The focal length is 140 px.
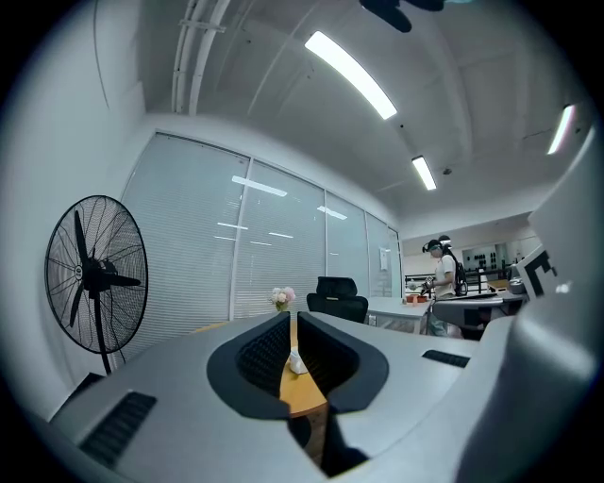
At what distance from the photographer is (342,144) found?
2498mm

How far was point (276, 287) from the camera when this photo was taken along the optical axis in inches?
55.30

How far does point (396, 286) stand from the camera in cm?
337.4

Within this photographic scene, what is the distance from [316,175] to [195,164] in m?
1.61

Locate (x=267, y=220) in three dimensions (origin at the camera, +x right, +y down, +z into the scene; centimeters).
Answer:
(-35.3, -22.7, 147.0)

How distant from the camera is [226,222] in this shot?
1224mm

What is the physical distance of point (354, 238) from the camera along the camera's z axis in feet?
7.78

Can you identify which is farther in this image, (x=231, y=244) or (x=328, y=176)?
(x=328, y=176)

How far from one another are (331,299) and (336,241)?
111.0 centimetres

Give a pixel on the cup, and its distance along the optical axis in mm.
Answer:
(294, 361), 474 mm

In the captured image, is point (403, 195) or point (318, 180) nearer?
point (318, 180)

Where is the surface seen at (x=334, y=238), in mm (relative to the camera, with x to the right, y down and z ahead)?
(490, -52, 2050)

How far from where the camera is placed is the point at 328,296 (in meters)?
1.12

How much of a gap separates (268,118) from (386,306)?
3.13 m

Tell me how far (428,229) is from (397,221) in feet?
3.45

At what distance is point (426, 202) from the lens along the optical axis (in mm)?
3676

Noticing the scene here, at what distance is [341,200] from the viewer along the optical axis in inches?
91.90

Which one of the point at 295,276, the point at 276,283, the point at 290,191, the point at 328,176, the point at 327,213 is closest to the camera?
the point at 276,283
